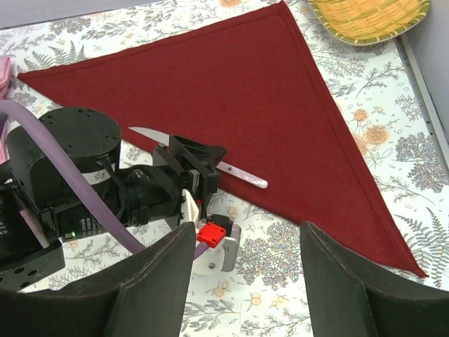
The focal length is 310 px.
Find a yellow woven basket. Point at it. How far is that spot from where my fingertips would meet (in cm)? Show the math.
Where the fingertips would meet: at (246, 229), depth ≈ 14.9 cm
Yellow woven basket: at (360, 22), depth ≈ 49.5 cm
Forward = object depth - fingertip depth = 49.5 - 14.9 = 34.6 cm
Right of the fingertips ≈ 18.4 cm
Down from the fingertips ≈ -29.3 cm
Total distance = √(forward² + right² + down²) = √(34.6² + 18.4² + (-29.3)²) = 48.9 cm
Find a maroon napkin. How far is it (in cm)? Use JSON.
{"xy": [236, 83], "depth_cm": 48.4}
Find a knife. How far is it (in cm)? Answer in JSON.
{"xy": [156, 135], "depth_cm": 46.4}
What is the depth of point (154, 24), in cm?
54.7
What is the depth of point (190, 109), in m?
0.475
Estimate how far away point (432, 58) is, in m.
0.466
